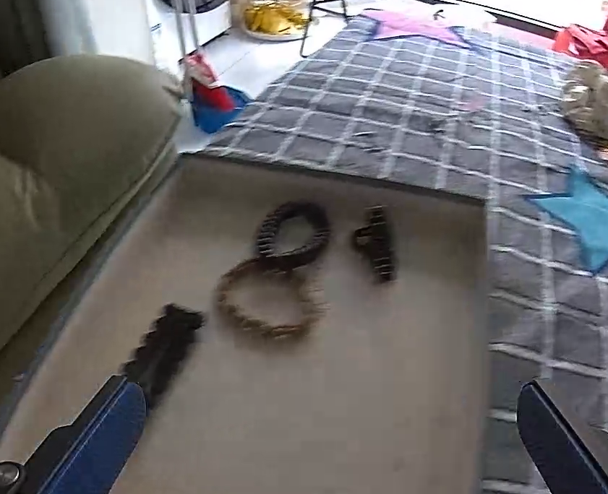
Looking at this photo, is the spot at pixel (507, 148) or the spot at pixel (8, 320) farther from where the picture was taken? Looks like the spot at pixel (8, 320).
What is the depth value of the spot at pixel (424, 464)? The spot at pixel (424, 464) sits about 182 millimeters away.
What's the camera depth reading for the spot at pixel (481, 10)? 1768 millimeters from the camera.
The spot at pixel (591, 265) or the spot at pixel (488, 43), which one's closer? The nearer one is the spot at pixel (591, 265).
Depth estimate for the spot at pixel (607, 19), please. That's 1434 millimeters.
